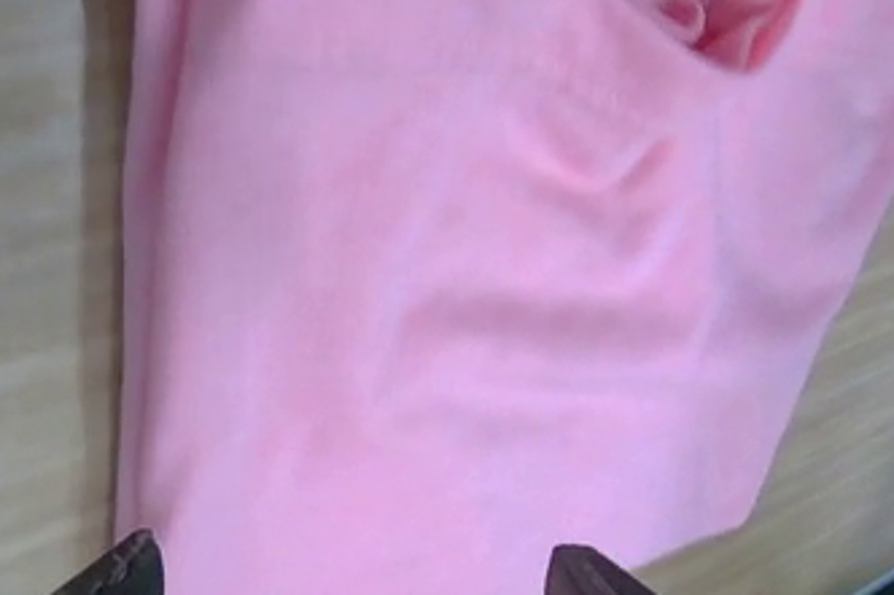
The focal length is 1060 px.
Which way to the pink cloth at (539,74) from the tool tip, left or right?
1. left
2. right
2
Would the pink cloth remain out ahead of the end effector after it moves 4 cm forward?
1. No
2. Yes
2
